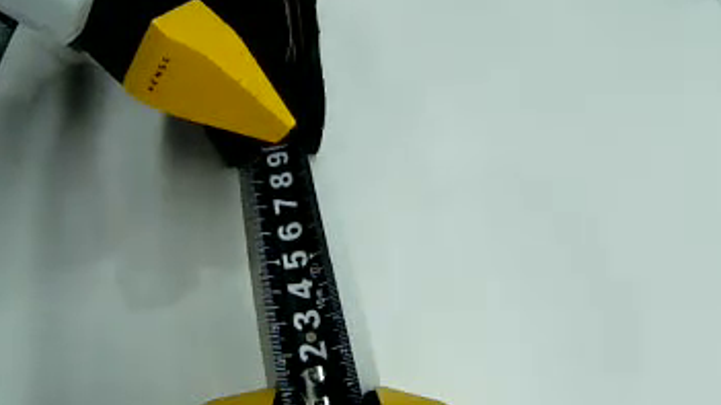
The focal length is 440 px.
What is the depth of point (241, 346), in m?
0.135
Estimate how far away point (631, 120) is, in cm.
17.4
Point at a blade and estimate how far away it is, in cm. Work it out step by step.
Position in the image: (298, 270)
Endpoints: (264, 293), (333, 280)
Apparent span = sqrt((333 - 264)^2 + (293 - 280)^2) = 70 px
Actual span: about 2.0 cm
Depth = focal length * actual span / apparent span = 440 * 2.0 / 70 = 12.6 cm
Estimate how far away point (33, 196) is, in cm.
16.8
